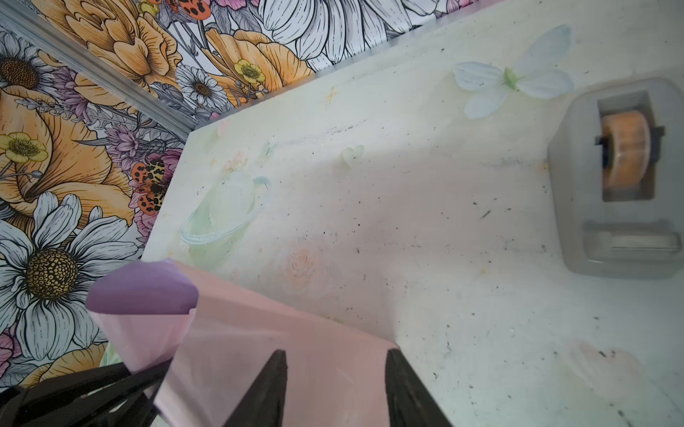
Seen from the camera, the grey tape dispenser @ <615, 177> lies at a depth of 154 mm.
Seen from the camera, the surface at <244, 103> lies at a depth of 615 mm.
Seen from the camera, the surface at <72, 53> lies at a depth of 543 mm.
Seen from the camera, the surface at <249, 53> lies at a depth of 478 mm.
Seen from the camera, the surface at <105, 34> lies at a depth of 501 mm.
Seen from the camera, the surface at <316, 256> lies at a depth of 315 mm.
